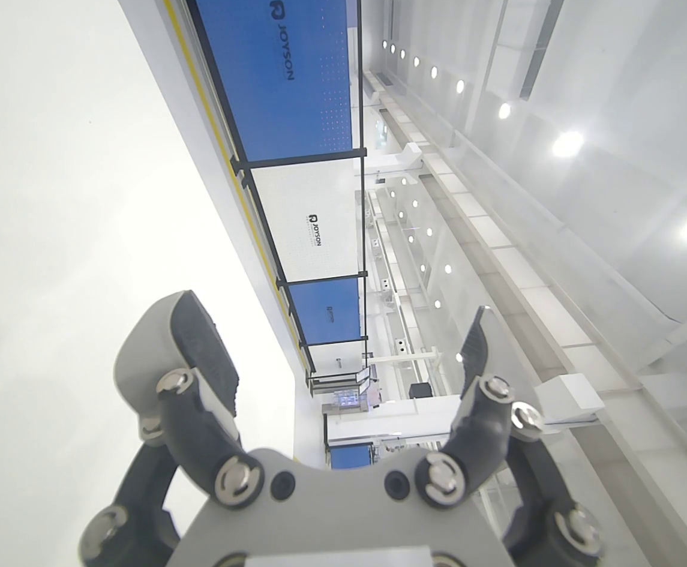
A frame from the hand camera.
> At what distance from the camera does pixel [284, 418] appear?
32.2in.
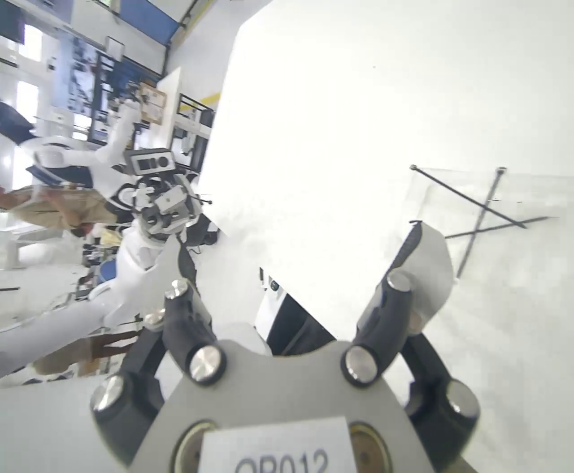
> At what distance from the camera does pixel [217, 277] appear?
80.8in.
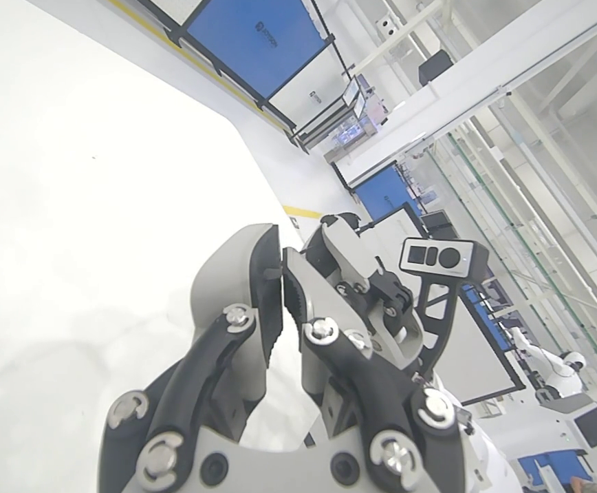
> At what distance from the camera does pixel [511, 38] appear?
95.0in.
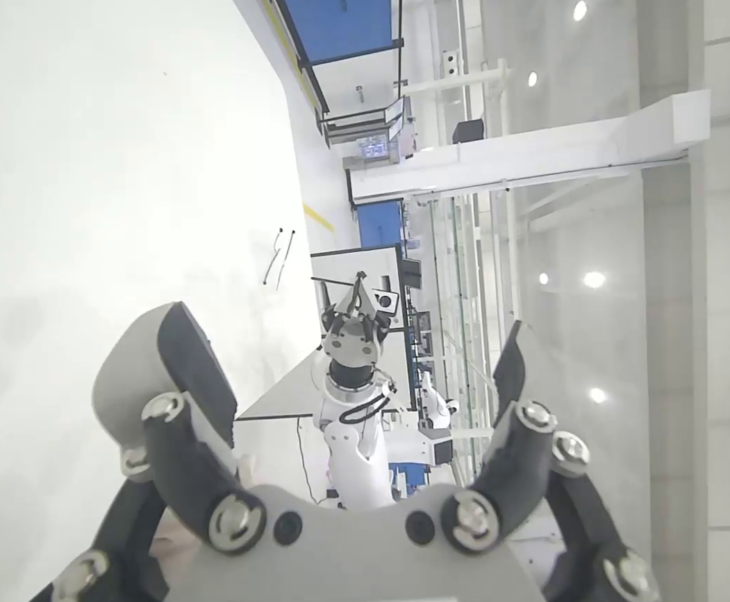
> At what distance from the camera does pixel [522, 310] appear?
172.4in.
